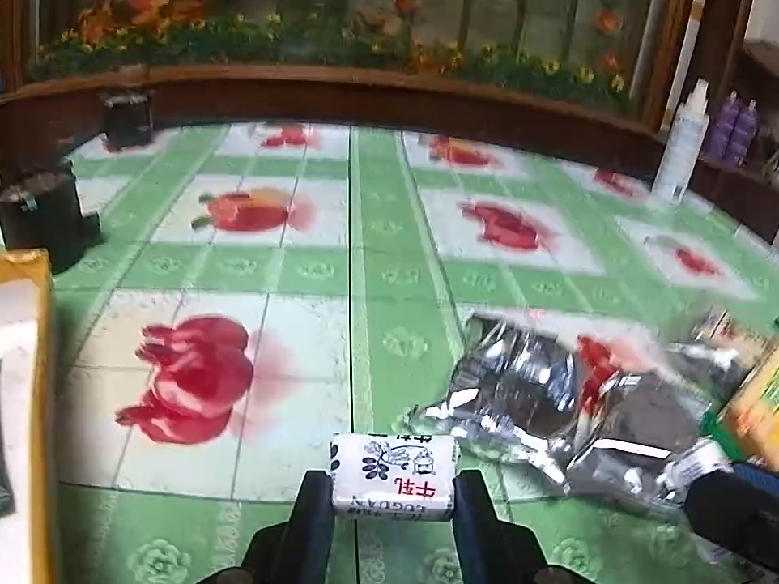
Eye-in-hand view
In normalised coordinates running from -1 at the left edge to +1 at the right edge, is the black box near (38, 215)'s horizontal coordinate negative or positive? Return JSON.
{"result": "negative"}
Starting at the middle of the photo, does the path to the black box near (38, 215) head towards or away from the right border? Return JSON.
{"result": "away from"}
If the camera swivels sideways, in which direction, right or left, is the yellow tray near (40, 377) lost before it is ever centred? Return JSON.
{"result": "right"}
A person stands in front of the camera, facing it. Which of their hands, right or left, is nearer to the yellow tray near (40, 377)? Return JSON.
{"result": "right"}
